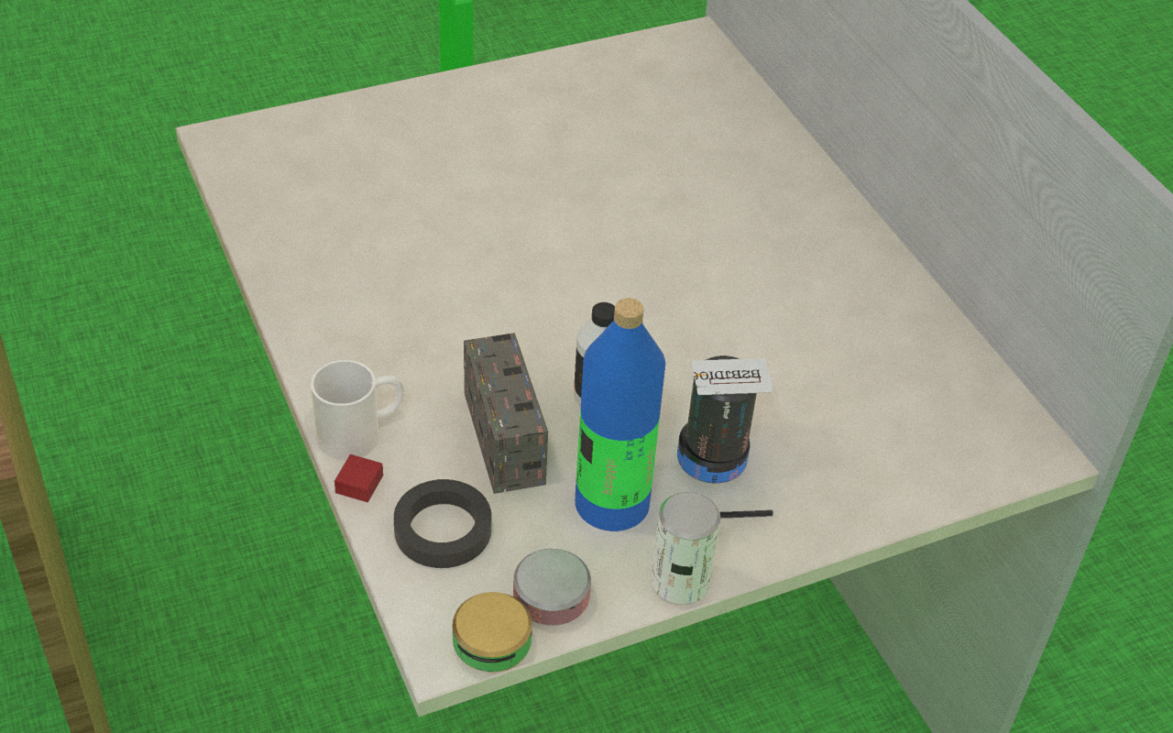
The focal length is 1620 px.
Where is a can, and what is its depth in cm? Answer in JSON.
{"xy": [685, 548], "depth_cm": 172.1}
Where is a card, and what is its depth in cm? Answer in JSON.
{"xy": [731, 377], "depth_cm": 184.4}
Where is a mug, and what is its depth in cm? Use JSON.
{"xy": [352, 419], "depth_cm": 187.5}
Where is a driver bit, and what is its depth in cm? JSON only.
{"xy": [746, 514], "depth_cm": 188.4}
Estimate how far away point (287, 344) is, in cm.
205.6
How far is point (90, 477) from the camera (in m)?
2.842
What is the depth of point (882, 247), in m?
2.242
